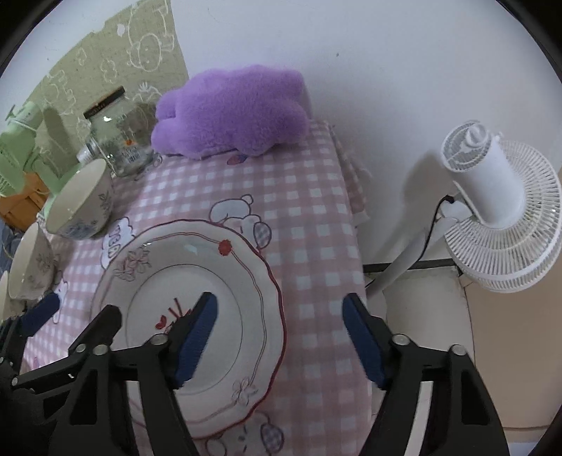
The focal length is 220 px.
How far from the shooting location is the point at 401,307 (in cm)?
83.2

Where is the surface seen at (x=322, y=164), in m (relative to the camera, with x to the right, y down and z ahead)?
(0.052, -0.092, 0.247)

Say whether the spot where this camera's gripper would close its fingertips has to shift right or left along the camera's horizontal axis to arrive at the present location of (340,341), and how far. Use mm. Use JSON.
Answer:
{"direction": "right", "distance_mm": 45}

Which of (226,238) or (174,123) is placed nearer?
(226,238)

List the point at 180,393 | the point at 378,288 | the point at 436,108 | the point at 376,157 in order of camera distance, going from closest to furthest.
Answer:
the point at 180,393 → the point at 436,108 → the point at 376,157 → the point at 378,288

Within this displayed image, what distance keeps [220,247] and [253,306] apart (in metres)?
0.05

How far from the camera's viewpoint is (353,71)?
24.1 centimetres

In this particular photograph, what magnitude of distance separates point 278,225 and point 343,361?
0.13 m

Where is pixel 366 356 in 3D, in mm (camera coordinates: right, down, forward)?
(37, 50, 78)

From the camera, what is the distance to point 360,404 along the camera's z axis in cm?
11.9

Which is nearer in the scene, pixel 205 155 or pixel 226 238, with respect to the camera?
pixel 226 238

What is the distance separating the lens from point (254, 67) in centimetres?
21.2

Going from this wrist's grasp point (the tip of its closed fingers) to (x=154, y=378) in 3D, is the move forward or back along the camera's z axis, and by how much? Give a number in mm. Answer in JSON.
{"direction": "back", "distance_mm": 77}

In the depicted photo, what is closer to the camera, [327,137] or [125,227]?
[125,227]

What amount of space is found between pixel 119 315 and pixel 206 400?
9.2 cm

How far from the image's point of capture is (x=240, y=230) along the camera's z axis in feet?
0.68

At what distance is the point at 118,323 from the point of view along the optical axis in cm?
10.6

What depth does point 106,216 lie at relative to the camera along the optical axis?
8.28 inches

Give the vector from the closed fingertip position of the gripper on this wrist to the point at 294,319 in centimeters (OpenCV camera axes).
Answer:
(1.0, 2.4, 3.1)

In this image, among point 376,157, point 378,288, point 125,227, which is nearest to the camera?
point 125,227

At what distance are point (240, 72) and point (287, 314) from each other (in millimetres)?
277

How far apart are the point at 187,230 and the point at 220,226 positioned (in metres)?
0.03

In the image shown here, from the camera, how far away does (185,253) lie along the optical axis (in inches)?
6.99

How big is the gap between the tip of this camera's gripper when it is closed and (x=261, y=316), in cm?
2.1

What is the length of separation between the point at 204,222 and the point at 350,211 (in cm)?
14.2

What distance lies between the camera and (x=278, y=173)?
0.801 ft

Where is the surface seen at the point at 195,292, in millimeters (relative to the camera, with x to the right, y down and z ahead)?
(-71, 44, 171)
